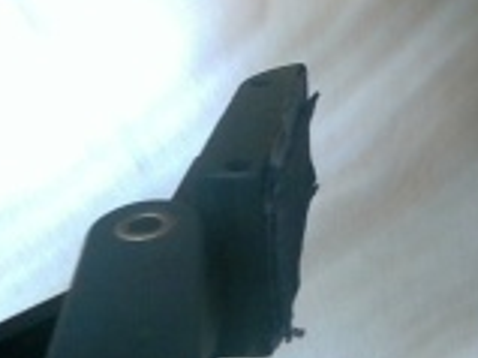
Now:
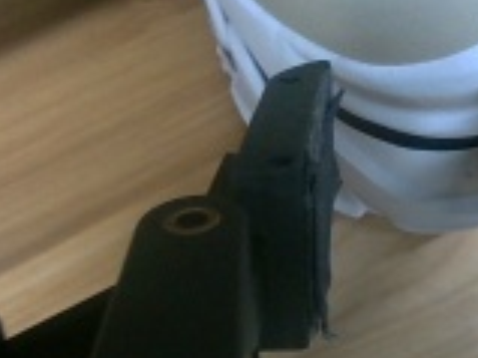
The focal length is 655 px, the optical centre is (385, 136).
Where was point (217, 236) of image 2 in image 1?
on the gripper
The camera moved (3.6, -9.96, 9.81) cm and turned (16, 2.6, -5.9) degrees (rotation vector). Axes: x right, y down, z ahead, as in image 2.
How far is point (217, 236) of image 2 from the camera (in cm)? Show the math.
Match in image 1: it moves with the camera, so can't triangulate
Depth by eye ~ 7.2 cm
